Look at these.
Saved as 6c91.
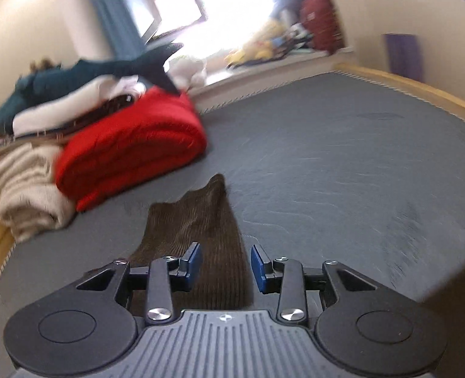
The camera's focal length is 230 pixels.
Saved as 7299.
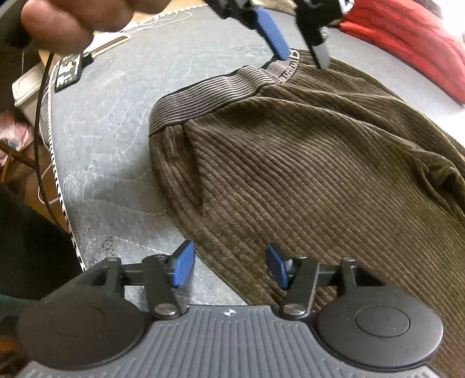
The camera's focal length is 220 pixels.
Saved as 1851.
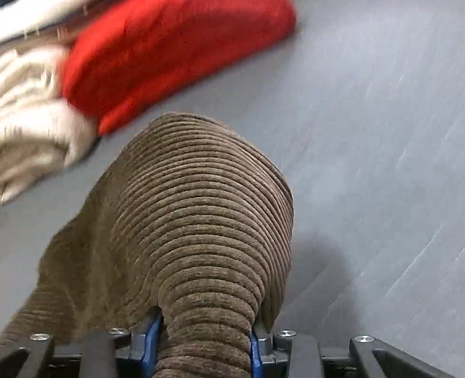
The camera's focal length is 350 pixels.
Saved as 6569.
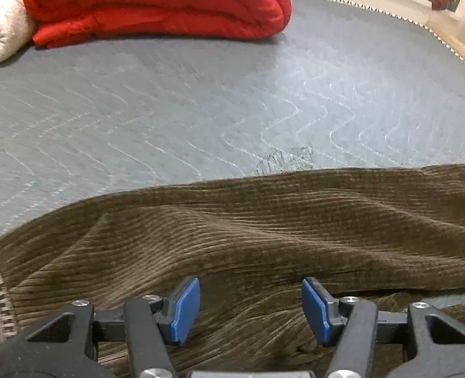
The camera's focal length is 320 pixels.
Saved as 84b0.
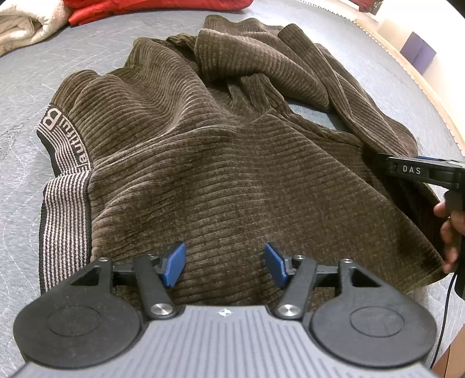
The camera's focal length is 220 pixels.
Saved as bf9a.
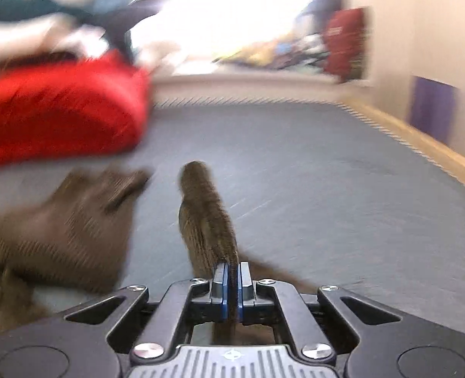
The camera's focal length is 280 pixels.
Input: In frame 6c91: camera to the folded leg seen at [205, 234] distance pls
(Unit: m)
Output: 0.391 m
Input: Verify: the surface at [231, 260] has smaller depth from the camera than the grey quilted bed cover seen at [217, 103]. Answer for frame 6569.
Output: Yes
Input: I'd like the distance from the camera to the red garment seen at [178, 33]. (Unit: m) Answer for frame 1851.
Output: 0.688 m
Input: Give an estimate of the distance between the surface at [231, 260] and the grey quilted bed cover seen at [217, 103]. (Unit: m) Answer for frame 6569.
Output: 0.303 m
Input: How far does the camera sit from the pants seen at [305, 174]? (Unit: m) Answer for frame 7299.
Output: 0.153 m
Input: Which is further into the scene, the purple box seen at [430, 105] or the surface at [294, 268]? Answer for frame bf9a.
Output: The purple box seen at [430, 105]
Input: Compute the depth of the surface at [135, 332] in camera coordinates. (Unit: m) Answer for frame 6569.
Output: 0.077 m
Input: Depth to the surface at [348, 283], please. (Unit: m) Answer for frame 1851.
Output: 0.301 m
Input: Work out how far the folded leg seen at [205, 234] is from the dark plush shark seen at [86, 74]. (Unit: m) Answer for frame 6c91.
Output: 0.739 m
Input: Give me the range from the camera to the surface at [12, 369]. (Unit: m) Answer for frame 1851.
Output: 0.068 m
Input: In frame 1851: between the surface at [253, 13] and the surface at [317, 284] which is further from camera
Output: The surface at [253, 13]
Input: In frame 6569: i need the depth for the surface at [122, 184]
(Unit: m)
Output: 0.359 m
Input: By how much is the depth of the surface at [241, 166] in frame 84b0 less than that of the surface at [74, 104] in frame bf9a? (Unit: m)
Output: 0.421 m
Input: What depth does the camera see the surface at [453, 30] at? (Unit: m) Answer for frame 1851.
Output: 0.469 m
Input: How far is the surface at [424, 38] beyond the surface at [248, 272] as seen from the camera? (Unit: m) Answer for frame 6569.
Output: 0.767 m
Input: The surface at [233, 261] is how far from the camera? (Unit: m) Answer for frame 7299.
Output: 0.135 m
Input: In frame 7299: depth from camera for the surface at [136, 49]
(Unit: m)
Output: 0.363 m
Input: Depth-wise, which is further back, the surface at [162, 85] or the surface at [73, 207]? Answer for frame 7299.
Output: The surface at [162, 85]
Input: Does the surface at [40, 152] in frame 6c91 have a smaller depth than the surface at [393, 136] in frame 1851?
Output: No
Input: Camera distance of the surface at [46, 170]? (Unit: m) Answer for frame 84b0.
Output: 0.193 m
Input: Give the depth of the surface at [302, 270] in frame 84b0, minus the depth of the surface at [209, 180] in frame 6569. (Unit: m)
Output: -0.275 m
